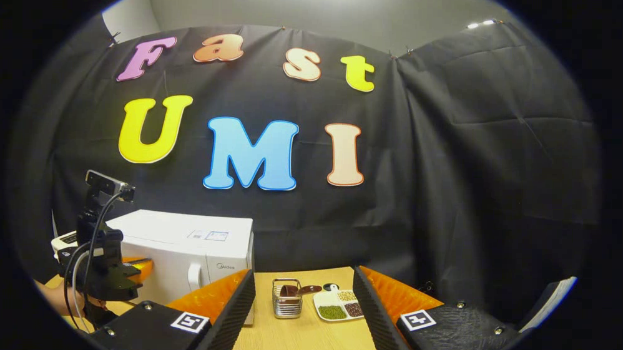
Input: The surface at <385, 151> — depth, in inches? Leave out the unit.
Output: 35.0
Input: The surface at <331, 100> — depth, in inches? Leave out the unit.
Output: 33.1
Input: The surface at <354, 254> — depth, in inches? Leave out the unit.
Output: 31.3
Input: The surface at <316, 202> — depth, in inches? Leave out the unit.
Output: 30.5
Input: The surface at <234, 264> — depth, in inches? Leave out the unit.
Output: 12.3
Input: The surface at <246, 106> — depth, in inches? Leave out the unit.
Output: 28.2
